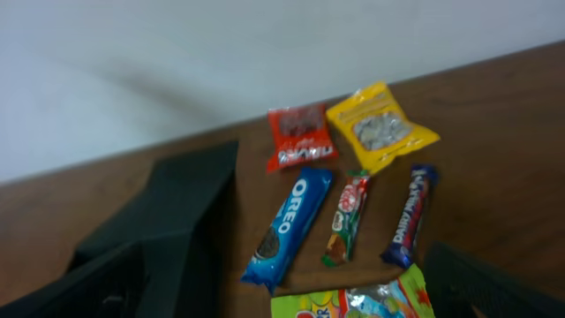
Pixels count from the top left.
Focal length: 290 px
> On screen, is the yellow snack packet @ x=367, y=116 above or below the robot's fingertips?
Above.
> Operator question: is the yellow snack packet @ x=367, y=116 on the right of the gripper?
Yep.
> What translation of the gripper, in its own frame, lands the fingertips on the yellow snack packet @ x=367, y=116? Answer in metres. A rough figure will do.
Right by 0.14 m / down by 0.06 m / forward by 0.38 m.
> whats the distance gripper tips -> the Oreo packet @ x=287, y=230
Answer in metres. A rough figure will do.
0.27 m.
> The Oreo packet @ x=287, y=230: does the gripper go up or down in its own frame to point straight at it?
Down.
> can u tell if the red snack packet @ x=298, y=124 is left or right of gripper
Right.
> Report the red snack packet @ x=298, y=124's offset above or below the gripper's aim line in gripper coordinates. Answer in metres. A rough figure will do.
Down by 0.08 m.
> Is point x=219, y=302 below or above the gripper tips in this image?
Below.
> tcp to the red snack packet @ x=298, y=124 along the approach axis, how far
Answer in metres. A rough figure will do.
0.40 m.
